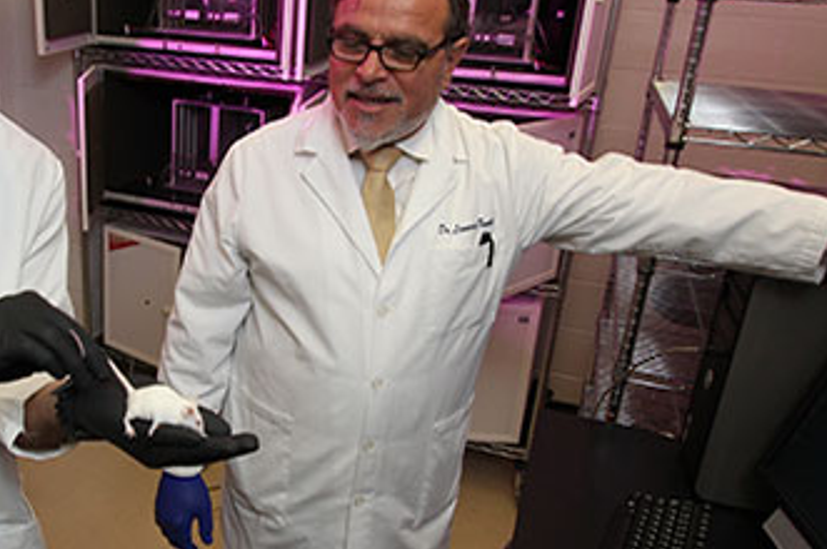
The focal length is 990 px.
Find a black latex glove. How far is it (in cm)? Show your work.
Location: (141, 445)
Endpoints: (58, 403), (248, 452)
Apparent size = √((248 - 58)² + (452 - 403)²) = 196 px
True size ≈ 22.5 cm
Depth = focal length · true size / apparent size = 990 · 22.5 / 196 = 113.6 cm
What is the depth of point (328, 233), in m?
1.417
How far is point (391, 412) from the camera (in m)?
1.422
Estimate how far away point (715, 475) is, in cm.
149.9
